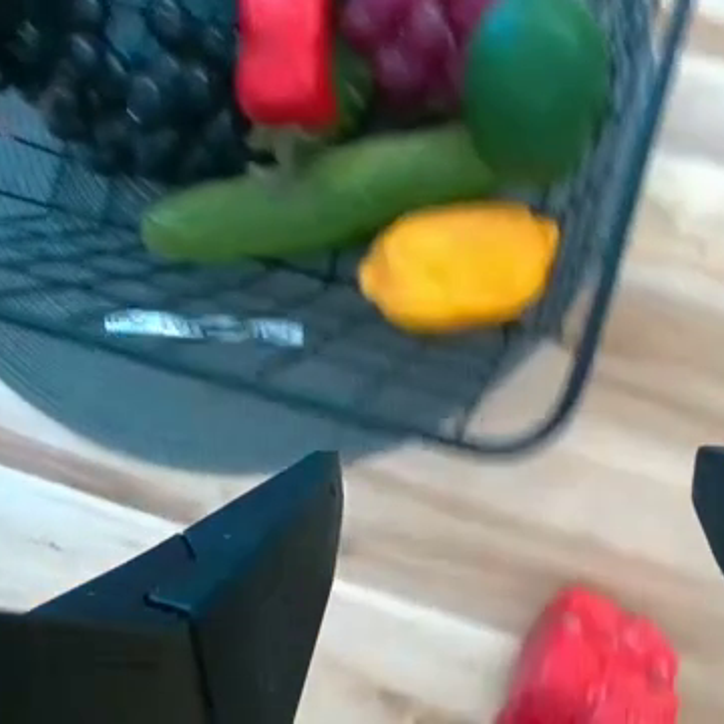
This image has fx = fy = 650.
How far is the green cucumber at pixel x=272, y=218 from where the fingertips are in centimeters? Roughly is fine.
19cm
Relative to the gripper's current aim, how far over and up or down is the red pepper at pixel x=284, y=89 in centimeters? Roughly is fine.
left: 7cm, up: 7cm
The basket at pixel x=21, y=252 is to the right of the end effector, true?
nope
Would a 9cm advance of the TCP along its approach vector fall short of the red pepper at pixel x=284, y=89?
yep
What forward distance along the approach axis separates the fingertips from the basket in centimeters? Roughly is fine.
22cm
